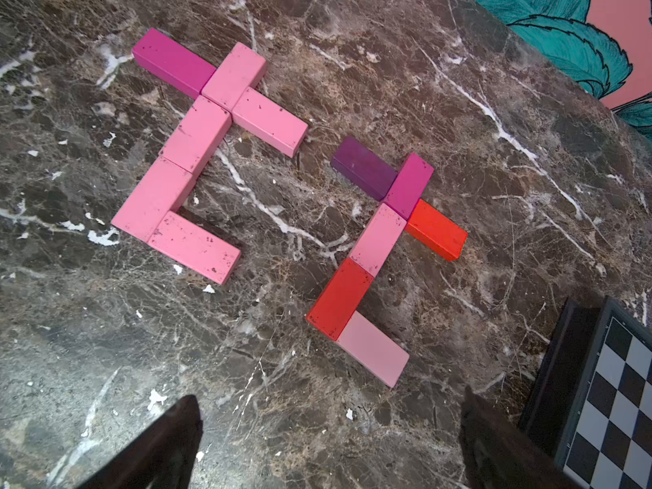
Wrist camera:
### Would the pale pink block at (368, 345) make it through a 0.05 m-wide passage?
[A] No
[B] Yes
[B]

